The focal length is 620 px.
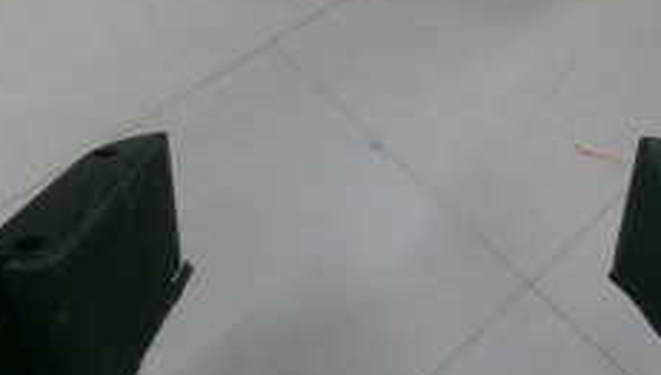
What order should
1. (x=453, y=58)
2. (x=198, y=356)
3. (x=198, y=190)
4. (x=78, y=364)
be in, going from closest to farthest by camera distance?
1. (x=78, y=364)
2. (x=198, y=356)
3. (x=198, y=190)
4. (x=453, y=58)

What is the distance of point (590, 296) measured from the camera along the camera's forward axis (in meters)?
0.136

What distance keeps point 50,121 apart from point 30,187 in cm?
1.9

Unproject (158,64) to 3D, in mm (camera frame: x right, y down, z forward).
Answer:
(-45, -32, 167)

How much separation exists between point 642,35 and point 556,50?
0.028m

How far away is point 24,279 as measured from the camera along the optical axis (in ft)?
0.217

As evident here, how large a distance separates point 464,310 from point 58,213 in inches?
3.49

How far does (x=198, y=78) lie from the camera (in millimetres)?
165

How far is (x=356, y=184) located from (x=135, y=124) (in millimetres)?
56

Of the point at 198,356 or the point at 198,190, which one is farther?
the point at 198,190

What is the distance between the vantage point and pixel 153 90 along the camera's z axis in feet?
0.533

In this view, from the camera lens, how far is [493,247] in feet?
0.466

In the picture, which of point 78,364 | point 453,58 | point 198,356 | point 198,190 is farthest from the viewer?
point 453,58

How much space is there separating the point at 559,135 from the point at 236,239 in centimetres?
8.7

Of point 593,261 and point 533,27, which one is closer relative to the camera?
point 593,261

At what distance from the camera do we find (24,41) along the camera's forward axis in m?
0.169

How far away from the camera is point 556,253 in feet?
0.465

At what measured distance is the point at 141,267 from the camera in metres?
0.087

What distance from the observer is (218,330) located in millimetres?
129

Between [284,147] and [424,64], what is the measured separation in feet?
0.153

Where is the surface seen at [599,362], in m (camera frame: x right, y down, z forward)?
(0.058, 0.037, 0.128)

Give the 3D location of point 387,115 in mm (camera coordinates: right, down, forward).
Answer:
(15, -18, 161)
